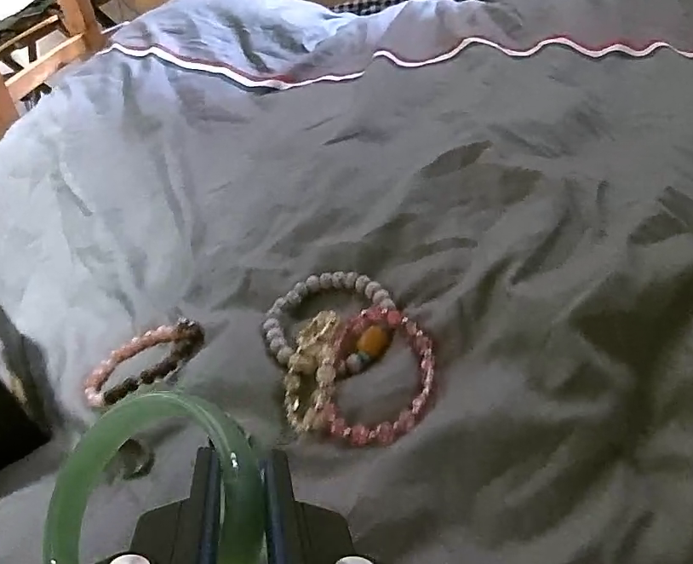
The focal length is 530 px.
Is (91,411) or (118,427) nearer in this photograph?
(118,427)

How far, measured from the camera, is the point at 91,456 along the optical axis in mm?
136

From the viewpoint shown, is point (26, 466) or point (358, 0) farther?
point (358, 0)

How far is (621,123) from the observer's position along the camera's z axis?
1.038ft

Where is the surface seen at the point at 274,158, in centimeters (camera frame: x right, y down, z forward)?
(-5.2, -9.4, 38.7)

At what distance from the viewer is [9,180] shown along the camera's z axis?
0.421 m

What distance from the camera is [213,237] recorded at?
1.110 ft

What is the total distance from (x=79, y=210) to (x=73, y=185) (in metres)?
0.035

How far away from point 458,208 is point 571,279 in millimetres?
84

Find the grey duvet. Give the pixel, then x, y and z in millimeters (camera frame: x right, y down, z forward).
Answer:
[628,268], at (125, -9, 209)

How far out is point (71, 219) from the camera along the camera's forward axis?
15.17 inches

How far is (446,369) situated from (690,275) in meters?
0.123

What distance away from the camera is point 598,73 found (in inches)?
14.56

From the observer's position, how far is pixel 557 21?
43.0 cm

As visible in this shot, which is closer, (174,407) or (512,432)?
(174,407)

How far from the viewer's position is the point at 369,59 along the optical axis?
1.626 ft

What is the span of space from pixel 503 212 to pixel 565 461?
136 millimetres

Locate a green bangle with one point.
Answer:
(83, 473)

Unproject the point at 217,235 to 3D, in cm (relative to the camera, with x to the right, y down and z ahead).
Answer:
(-8.4, -3.1, 33.9)
